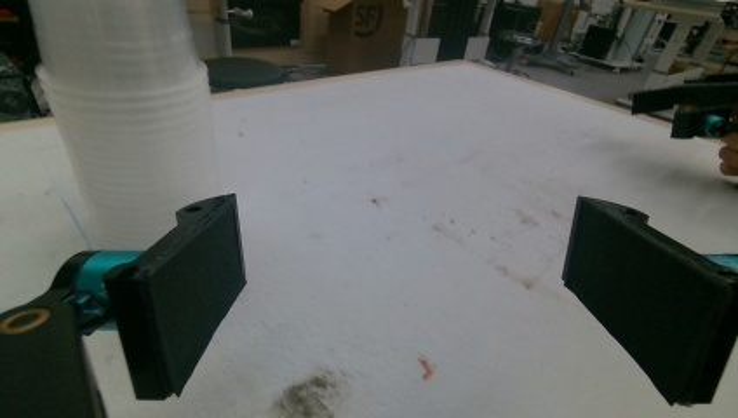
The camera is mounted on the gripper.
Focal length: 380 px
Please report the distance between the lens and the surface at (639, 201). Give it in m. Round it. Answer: 0.34 m.
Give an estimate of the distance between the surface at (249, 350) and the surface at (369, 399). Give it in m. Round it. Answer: 0.06 m.
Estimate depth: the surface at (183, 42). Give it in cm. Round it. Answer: 18 cm.
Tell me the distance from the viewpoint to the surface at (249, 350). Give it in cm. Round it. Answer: 17 cm.
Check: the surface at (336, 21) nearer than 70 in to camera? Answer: Nope.
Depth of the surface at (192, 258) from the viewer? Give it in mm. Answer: 74 mm.
